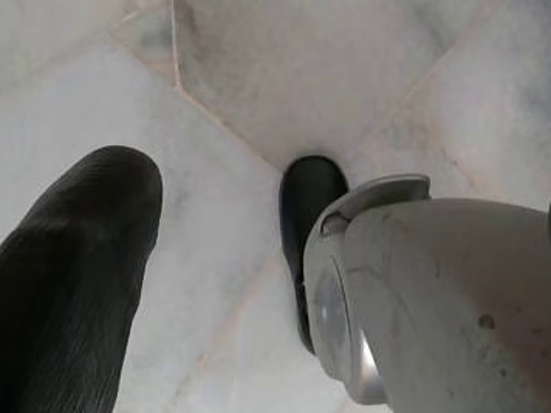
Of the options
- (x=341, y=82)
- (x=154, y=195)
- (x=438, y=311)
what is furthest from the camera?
(x=341, y=82)

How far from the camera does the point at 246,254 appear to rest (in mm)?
634

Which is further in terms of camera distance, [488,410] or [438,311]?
[438,311]

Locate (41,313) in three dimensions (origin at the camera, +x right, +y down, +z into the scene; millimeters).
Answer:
(-23, 10, 64)

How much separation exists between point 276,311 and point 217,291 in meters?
0.062

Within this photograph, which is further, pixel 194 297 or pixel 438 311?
pixel 194 297

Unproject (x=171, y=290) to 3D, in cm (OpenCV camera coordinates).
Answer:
(-10.3, 8.2, 64.0)

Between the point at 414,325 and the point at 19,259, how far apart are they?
117mm

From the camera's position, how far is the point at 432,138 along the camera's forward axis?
61.9cm

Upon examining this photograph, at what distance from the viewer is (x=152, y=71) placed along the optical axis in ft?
2.029

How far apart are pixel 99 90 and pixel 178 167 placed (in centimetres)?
10.8

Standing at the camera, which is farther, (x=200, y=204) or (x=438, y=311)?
(x=200, y=204)

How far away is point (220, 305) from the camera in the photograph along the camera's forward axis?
639 millimetres

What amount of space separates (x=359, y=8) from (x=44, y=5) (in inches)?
12.12

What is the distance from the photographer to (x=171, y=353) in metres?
0.646

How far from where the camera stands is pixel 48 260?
70mm

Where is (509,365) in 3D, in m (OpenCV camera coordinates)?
(0.041, 0.028, 0.109)

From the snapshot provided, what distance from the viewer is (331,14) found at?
0.608m

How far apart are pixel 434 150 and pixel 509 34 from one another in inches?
5.45

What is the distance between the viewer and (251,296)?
2.091 ft

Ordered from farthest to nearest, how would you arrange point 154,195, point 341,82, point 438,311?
point 341,82 > point 438,311 > point 154,195

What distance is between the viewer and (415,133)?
2.031 feet

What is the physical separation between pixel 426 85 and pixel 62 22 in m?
0.362
